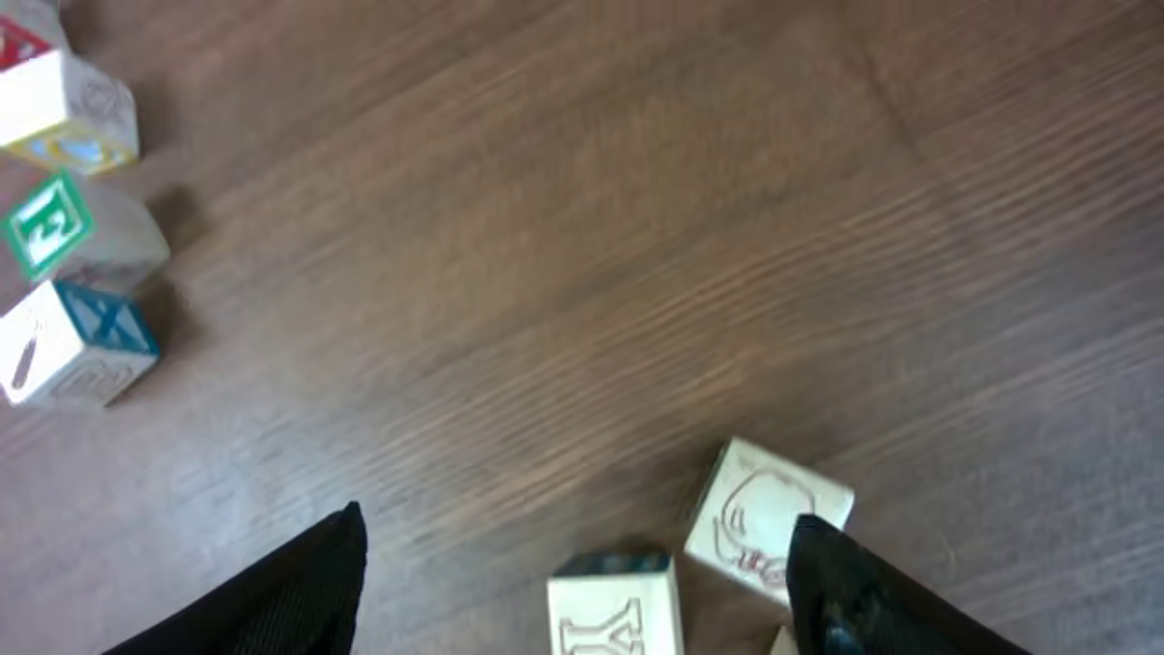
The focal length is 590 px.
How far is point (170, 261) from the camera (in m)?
0.219
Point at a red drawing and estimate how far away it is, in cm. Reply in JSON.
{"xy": [770, 497], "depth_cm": 13.7}
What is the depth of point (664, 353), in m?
0.177
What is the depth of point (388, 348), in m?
0.195
